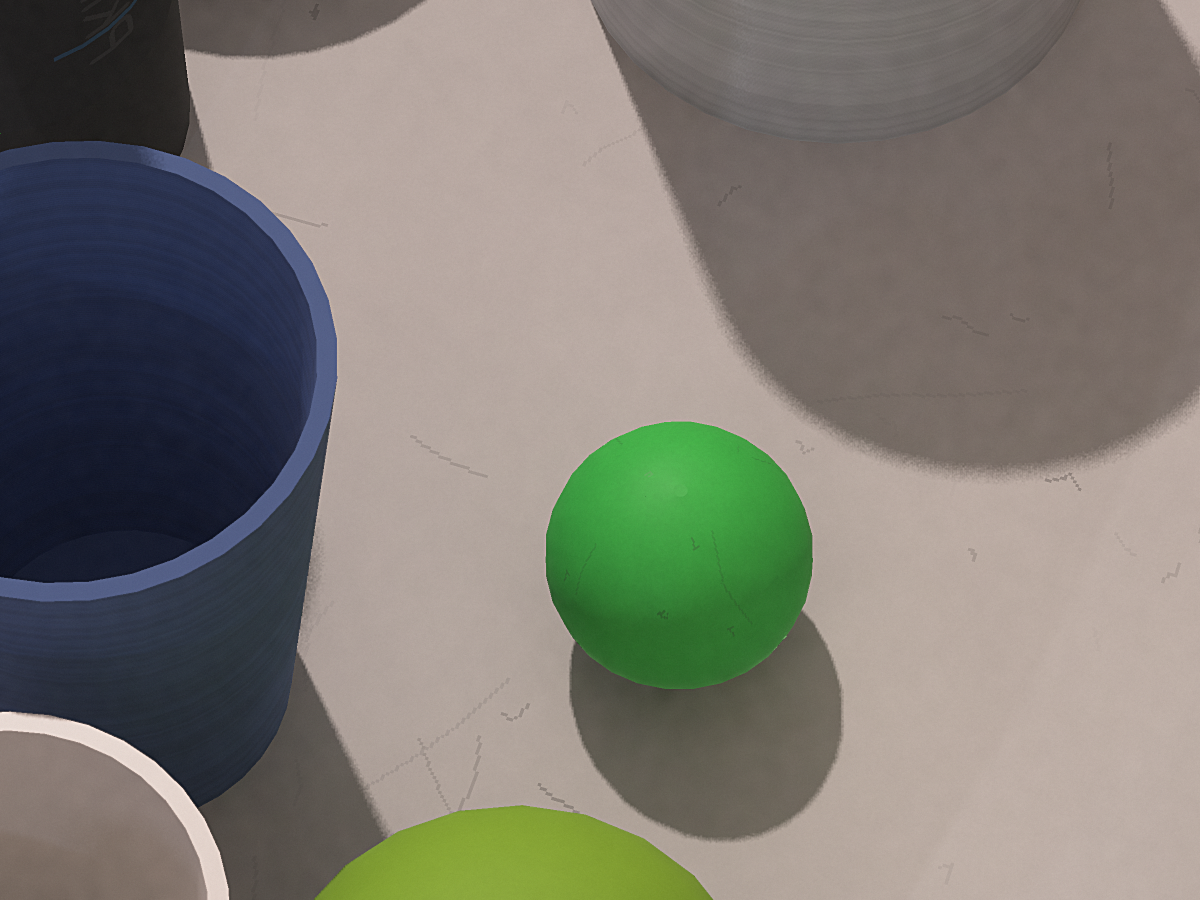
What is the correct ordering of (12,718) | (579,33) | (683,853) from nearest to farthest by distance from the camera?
(12,718) < (683,853) < (579,33)

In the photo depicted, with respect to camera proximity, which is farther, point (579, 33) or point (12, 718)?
point (579, 33)

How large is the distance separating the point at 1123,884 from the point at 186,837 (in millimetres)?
167

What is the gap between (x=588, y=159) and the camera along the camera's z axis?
0.926 metres

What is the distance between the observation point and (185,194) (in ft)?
2.658

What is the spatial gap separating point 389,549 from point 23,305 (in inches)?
3.39

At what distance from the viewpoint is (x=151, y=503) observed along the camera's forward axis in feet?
2.884

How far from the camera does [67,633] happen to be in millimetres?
784

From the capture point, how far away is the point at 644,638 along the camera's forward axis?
2.780 ft

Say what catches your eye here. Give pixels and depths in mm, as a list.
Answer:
- ball (679, 555): 842 mm

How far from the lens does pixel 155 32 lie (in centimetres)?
88.7

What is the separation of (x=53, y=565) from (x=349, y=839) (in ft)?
0.224

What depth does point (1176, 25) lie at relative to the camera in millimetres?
939

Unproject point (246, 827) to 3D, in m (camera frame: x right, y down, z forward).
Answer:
(-0.056, 0.060, 0.864)

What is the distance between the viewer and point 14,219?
81.7 cm

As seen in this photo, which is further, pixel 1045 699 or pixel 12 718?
pixel 1045 699

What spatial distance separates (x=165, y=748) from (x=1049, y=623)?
0.149m

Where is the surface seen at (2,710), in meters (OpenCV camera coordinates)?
(-0.091, 0.040, 0.823)
